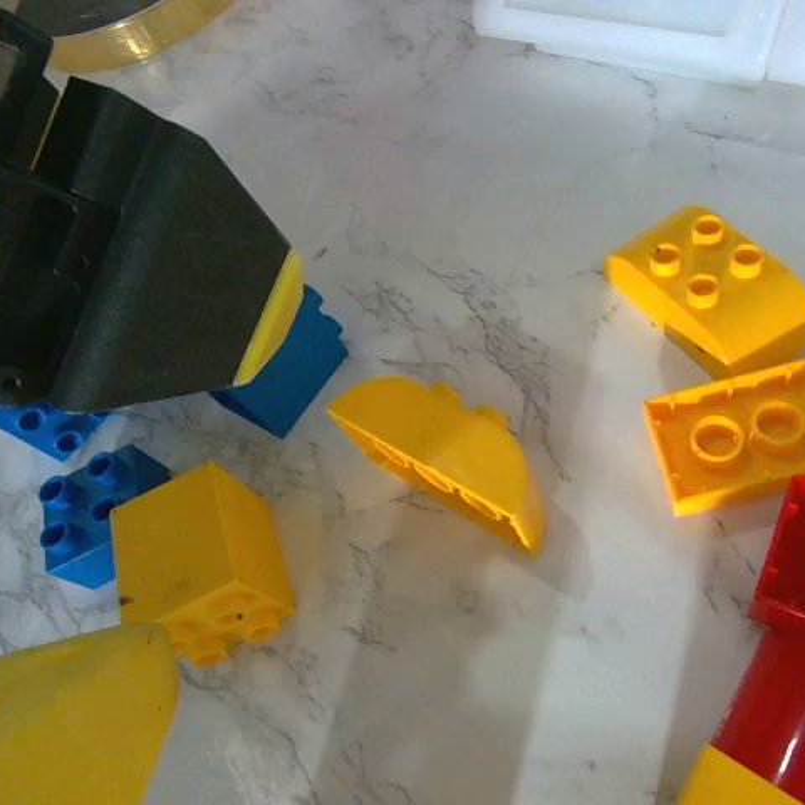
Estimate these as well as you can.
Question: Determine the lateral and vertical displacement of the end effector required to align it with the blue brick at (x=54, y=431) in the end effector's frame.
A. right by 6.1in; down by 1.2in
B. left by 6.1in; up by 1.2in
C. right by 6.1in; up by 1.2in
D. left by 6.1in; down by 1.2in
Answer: D

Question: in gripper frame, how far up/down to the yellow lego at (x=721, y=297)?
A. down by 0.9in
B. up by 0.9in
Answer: B

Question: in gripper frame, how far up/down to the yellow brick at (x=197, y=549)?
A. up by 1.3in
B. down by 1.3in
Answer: B

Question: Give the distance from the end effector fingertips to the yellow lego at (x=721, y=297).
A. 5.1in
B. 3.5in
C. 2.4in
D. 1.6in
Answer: A

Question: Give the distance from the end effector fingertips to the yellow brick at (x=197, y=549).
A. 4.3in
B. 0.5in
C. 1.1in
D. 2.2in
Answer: A

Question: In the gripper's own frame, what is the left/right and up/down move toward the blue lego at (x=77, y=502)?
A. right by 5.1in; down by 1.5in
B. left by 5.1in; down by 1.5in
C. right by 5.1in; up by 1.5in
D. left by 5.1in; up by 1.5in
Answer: B

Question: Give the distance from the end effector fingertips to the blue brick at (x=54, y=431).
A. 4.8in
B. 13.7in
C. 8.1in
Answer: C

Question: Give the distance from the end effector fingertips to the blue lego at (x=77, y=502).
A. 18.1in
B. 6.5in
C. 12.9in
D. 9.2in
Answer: B

